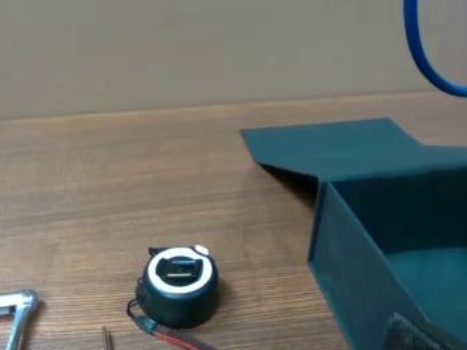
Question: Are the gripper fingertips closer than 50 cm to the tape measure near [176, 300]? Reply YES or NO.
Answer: YES.

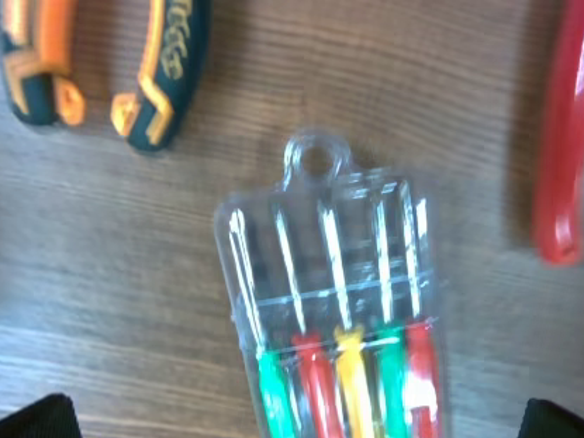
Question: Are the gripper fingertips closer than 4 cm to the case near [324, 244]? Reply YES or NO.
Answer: NO.

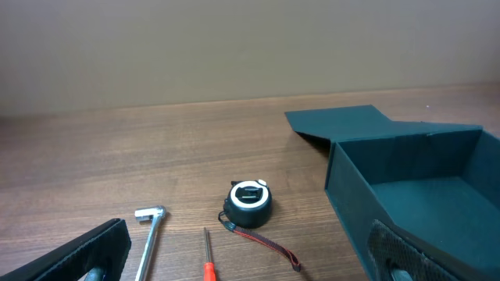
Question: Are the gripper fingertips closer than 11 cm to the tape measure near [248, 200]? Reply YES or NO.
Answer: NO.

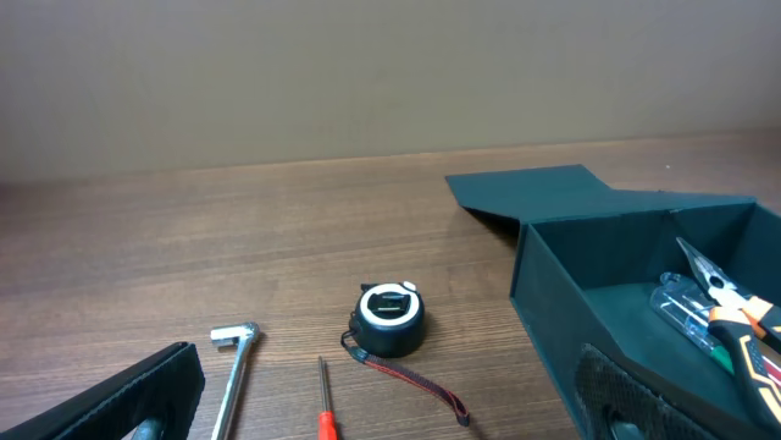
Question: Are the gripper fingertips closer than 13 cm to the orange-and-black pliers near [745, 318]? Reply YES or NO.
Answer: NO.

